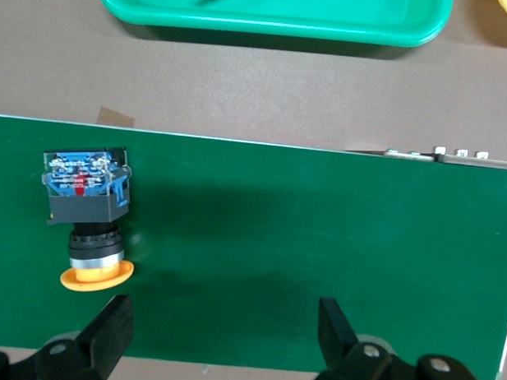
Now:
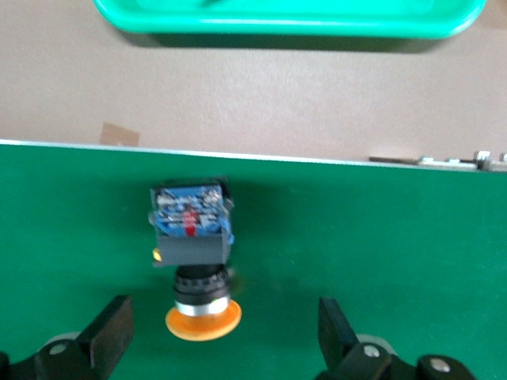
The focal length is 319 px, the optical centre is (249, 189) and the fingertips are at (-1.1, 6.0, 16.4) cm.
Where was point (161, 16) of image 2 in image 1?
[159, 10]
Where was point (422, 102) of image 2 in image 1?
[393, 103]
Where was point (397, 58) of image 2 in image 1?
[372, 63]
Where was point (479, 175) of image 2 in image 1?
[436, 166]
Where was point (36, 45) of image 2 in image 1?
[38, 30]
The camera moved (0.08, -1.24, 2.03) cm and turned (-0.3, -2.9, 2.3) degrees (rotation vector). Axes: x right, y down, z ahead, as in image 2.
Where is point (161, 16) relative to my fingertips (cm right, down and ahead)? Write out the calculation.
In image 1: (159, 10)
Lens distortion: small
Corrected for the turn = (159, 10) rotated by (0.3, 2.9, -2.3) degrees = (169, 14)
Shift in x = 169 − 161 = 8 px, too small to triangulate
Depth by eye ≈ 20.7 cm
Right of the camera ≈ -5.8 cm
Down from the camera ≈ -11.4 cm
Offset = (right, down, depth) − fingertips = (-5.8, -11.4, 20.7) − (-1.1, 6.0, 16.4) = (-4.7, -17.4, 4.3) cm
Between the fingers? no
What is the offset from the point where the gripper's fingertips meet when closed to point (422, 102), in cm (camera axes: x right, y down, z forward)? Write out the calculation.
In image 1: (393, 103)
Lens distortion: small
Corrected for the turn = (393, 103) rotated by (0.3, 2.9, -2.3) degrees = (409, 93)
Shift in x = 409 − 422 = -13 px
Pixels from centre = 409 − 249 = 160 px
Depth = (focal length × move right − pixels from centre × move ahead) / shift = (319 × 0.08 − 160 × 2.03) / (-13) = (25.52 − 324.8) / (-13) = -299.28 / (-13) = 23.0 cm
Right of the camera ≈ 12.6 cm
Down from the camera ≈ -6.4 cm
Offset = (right, down, depth) − fingertips = (12.6, -6.4, 23.0) − (-1.1, 6.0, 16.4) = (13.7, -12.4, 6.6) cm
Between the fingers? no
